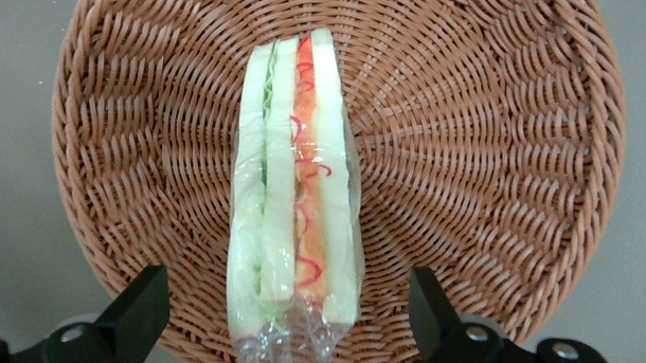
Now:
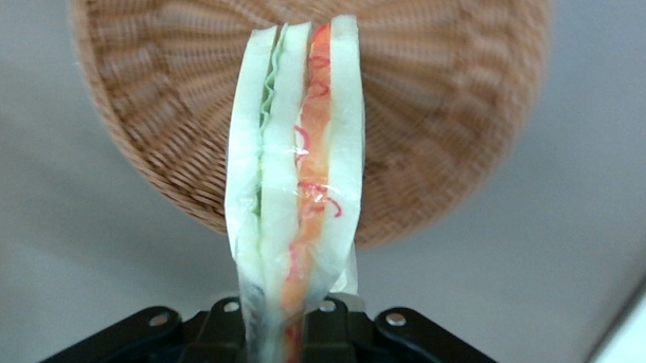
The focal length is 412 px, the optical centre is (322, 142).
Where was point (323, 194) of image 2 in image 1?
moved
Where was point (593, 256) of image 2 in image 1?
out of view
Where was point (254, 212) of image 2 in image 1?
moved
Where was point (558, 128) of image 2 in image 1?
[562, 310]
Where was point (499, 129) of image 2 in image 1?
[529, 316]
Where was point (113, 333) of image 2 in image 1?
on the gripper
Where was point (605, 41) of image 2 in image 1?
[628, 237]
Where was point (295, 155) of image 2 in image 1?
moved
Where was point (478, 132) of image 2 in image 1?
[501, 309]
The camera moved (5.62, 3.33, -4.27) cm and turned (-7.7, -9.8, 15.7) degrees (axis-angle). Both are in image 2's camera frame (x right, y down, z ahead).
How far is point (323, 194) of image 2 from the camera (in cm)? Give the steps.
Same point in image 1: it moved, so can't triangulate
Depth by eye ≈ 13.3 cm
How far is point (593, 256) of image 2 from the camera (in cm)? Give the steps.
Same point in image 1: out of view, so can't triangulate
Depth by eye ≈ 31.9 cm
